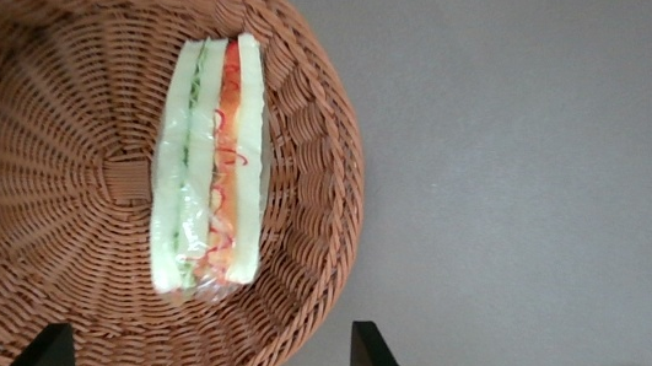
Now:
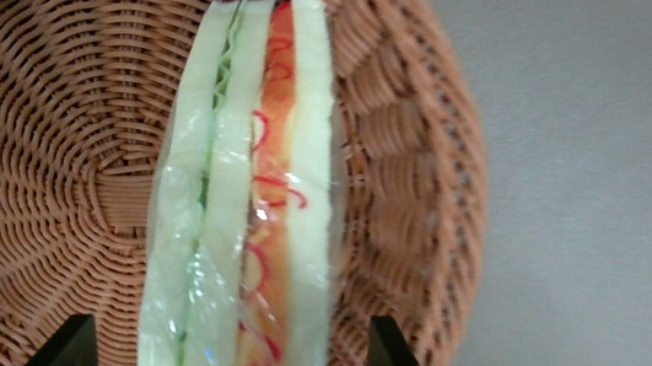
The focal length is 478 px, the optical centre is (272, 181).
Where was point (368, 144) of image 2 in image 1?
[294, 135]
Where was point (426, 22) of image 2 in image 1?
[319, 56]
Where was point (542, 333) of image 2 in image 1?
[422, 268]
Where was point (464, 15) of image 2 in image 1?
[355, 48]
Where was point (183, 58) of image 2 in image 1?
[166, 78]
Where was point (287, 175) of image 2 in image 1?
[236, 146]
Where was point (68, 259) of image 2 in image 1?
[80, 226]
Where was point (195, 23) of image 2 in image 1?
[174, 55]
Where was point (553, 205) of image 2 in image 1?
[422, 176]
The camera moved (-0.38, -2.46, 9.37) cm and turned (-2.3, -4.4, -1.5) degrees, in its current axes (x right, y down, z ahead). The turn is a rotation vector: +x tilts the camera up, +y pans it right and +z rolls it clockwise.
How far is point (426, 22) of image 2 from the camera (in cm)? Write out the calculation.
Same point in image 1: (319, 56)
Lens distortion: small
Corrected for the turn = (319, 56) rotated by (2.3, 4.4, 1.5) degrees = (361, 36)
Shift in x = 361 - 426 = -65 px
Pixels from centre = 361 - 272 = 89 px
Depth = (focal length × move right - pixels from centre × move ahead) / shift = (478 × (-0.38) - 89 × 9.37) / (-65) = (-181.64 - 833.93) / (-65) = -1015.57 / (-65) = 15.6 cm
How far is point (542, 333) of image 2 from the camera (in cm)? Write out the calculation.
Same point in image 1: (422, 268)
Lens distortion: small
Corrected for the turn = (422, 268) rotated by (2.3, 4.4, 1.5) degrees = (460, 255)
Shift in x = 460 - 542 = -82 px
Pixels from centre = 460 - 272 = 188 px
Depth = (focal length × move right - pixels from centre × move ahead) / shift = (478 × (-0.38) - 188 × 9.37) / (-82) = (-181.64 - 1761.56) / (-82) = -1943.2 / (-82) = 23.7 cm
